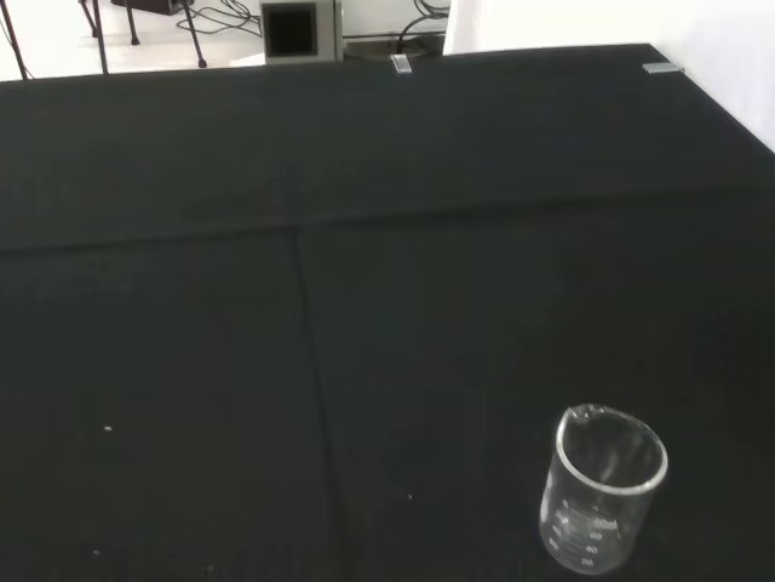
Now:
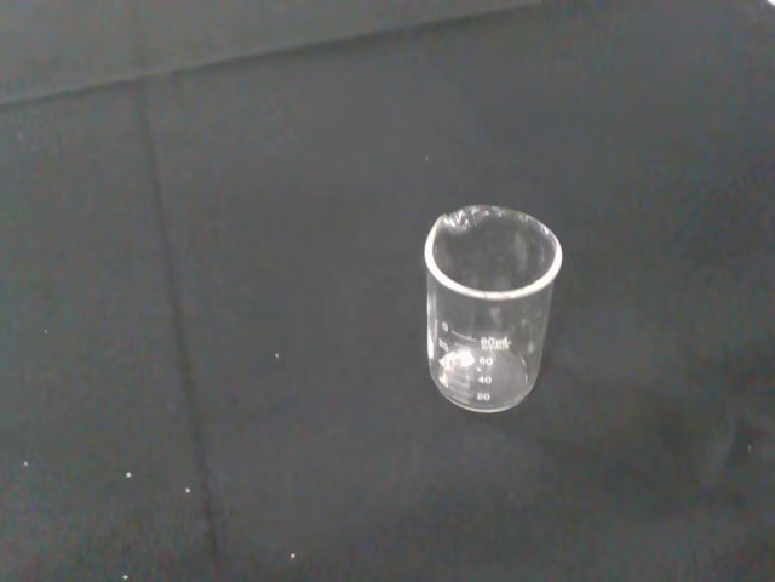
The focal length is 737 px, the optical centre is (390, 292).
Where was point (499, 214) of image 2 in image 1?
[614, 415]
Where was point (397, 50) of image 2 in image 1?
[511, 222]
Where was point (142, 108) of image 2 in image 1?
[297, 254]
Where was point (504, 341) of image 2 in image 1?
[613, 523]
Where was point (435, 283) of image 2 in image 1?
[560, 466]
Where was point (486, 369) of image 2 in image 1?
[594, 541]
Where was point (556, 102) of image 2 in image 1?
[649, 288]
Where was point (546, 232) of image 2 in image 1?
[656, 441]
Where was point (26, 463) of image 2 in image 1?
[212, 567]
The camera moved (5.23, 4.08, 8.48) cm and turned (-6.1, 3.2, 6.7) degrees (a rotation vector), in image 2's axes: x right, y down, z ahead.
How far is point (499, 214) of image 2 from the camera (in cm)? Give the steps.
In image 1: (614, 415)
Lens distortion: small
With the camera's turn undone = (614, 415) rotated by (6.1, -3.2, -6.7) degrees = (576, 311)
Shift in y = 311 - 214 = 97 px
Pixels from centre = 311 - 292 = 19 px
Depth = (focal length × move down - pixels from centre × move ahead) / shift = (737 × 4.08 - 19 × 8.48) / 97 = (3006.96 - 161.12) / 97 = 2845.84 / 97 = 29.3 cm
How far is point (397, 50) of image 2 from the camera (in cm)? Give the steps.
In image 1: (511, 222)
Lens distortion: small
With the camera's turn undone = (511, 222) rotated by (6.1, -3.2, -6.7) degrees = (457, 131)
Shift in y = 131 - 50 = 81 px
Pixels from centre = 131 - 292 = -161 px
Depth = (focal length × move down - pixels from centre × move ahead) / shift = (737 × 4.08 - (-161) × 8.48) / 81 = (3006.96 - (-1365.28)) / 81 = 4372.24 / 81 = 54.0 cm
